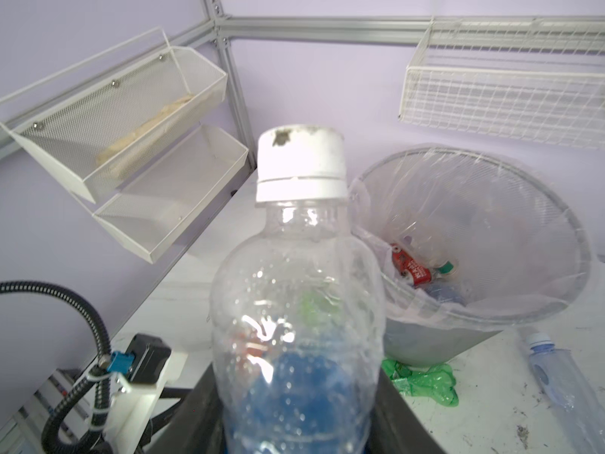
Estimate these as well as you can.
Input: I need to know which of the spot at (x=149, y=112) and the spot at (x=503, y=178) is farther from the camera. Answer in a sentence.
Output: The spot at (x=149, y=112) is farther.
Input: I need to know which of the spot at (x=132, y=305) and the spot at (x=546, y=396) is farther from the camera. Answer in a sentence.
Output: The spot at (x=132, y=305) is farther.
Input: I need to know which of the spot at (x=323, y=355) and the spot at (x=488, y=408) is farther from the camera. Answer in a sentence.
Output: The spot at (x=488, y=408) is farther.
Input: Give me the range from the camera to the spot at (x=492, y=254). Round it. Tell me briefly.
Output: 0.42 metres, roughly.
Input: What's the distance between the spot at (x=149, y=112) and the spot at (x=503, y=178)? Round it. Answer in a sentence.
Output: The distance is about 0.64 metres.
Input: How far are the spot at (x=546, y=396) and the spot at (x=323, y=355) from each other? Round it. Tell me briefly.
Output: ~0.59 metres
